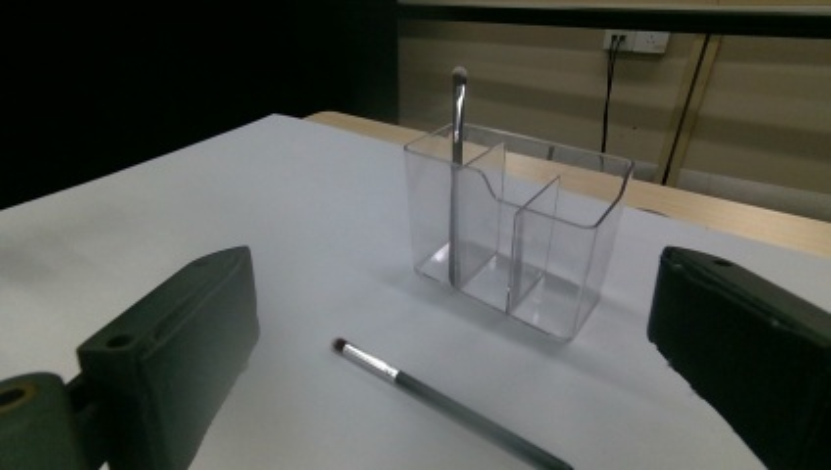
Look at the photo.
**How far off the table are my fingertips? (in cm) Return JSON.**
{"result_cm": 14.0}

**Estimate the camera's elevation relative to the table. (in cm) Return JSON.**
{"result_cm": 20.9}

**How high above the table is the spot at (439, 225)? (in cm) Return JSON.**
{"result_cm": 5.2}

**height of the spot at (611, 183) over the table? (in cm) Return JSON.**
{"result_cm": 8.6}

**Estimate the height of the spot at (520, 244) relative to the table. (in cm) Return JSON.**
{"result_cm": 6.2}

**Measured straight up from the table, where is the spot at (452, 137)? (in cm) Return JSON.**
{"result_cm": 9.3}

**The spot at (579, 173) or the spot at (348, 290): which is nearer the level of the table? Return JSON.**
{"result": "spot at (348, 290)"}

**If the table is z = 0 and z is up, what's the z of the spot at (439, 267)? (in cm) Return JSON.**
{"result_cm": 1.5}

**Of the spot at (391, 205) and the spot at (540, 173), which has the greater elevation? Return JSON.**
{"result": "spot at (540, 173)"}

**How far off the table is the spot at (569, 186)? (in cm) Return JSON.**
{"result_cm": 7.6}

